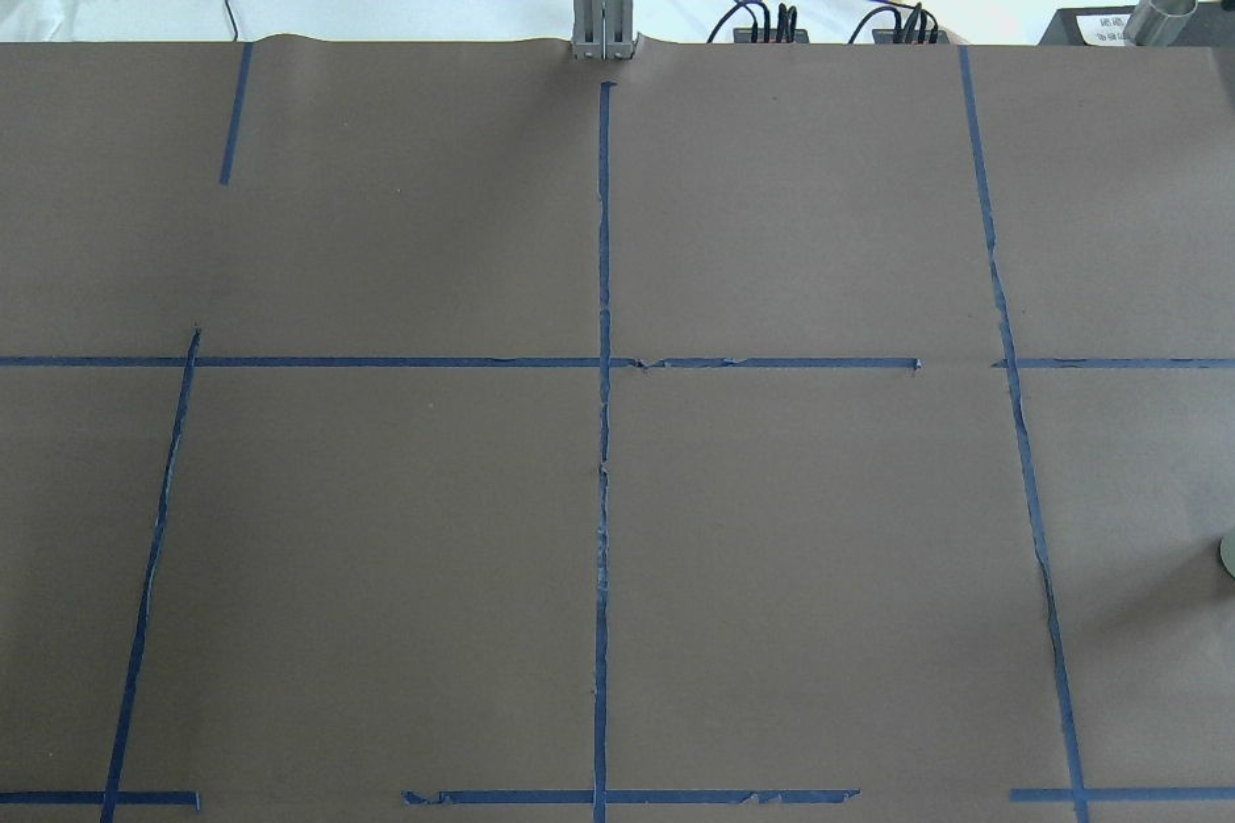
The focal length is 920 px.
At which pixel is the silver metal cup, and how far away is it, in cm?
(1152, 23), 107.6 cm
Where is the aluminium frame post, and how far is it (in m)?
(601, 29), 0.988 m
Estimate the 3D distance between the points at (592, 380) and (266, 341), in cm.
32.2
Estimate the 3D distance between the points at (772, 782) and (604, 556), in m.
0.239
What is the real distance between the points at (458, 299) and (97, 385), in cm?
35.6
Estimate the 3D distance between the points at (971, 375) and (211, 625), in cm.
74.2
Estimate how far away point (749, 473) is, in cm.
85.8
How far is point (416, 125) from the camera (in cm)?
99.7
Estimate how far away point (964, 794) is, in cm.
76.1
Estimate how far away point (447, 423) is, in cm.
87.4
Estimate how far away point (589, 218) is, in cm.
95.7
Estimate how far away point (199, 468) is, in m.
0.855
